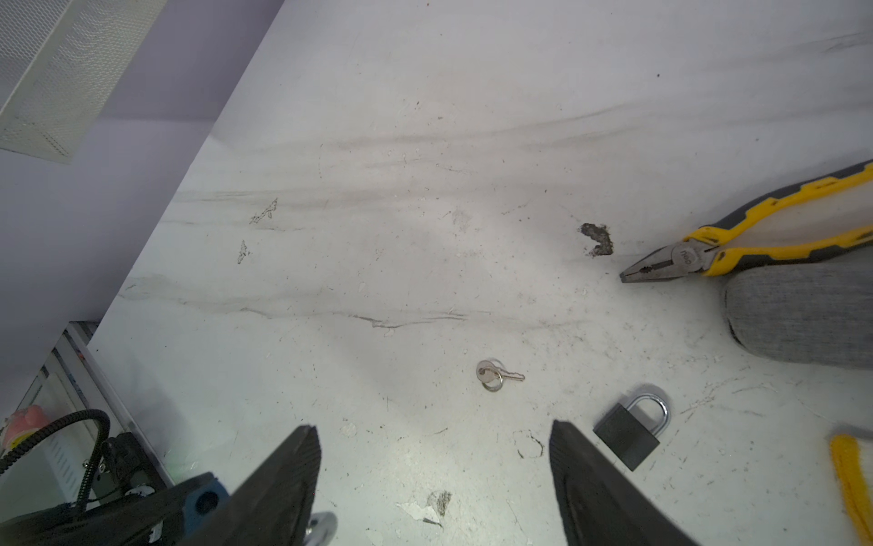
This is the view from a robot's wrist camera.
Would a block dropped immediately to the image-left of the small silver key at [489, 370] crowd the space between the small silver key at [489, 370] and the black padlock? -> no
Cutting a strip off one side of this photo to lose the small silver key at [489, 370] but keep the black padlock, which side should I cut, right or left? -> left
